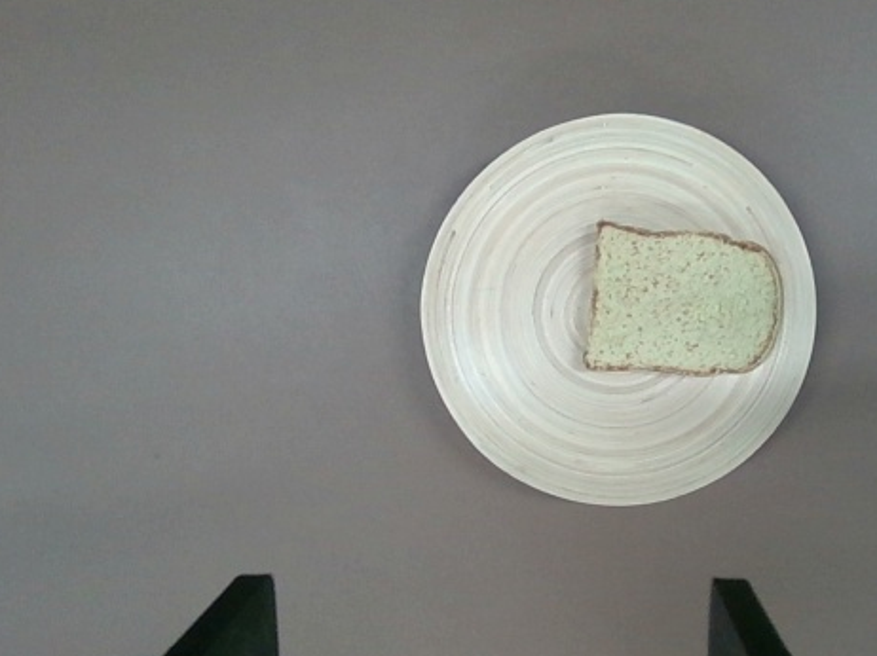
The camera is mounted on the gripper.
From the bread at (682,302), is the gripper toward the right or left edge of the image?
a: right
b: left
b
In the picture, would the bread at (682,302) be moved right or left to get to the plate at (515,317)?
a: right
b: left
b
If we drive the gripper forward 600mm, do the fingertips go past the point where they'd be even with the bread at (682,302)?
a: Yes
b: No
a
